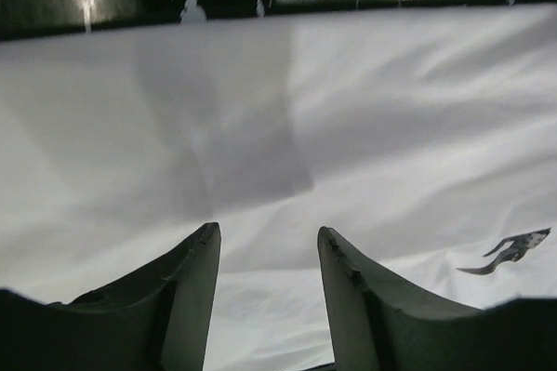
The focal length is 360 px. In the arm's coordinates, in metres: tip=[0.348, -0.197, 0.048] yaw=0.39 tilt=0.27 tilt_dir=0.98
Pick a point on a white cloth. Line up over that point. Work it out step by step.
White cloth: pixel (405, 130)
Going straight down, the gripper lands at: (256, 190)
Gap right in the picture ≈ 0.063 m
Gap up in the picture ≈ 0.029 m
Picture right, in the arm's axes = (cos(yaw), sin(yaw)) = (cos(0.39), sin(0.39)) = (0.925, 0.380)
Picture up, in the arm's axes = (-sin(yaw), cos(yaw)) = (-0.380, 0.925)
Move = gap right × picture right + gap up × picture up = 0.063 × (0.925, 0.380) + 0.029 × (-0.380, 0.925) = (0.047, 0.051) m
Goal = tip + move = (0.348, -0.197) + (0.047, 0.051) = (0.395, -0.146) m
Distance to move = √(0.047² + 0.051²) = 0.069 m
Lined up to begin with (within 0.02 m)? 0.069 ≥ 0.02, so no
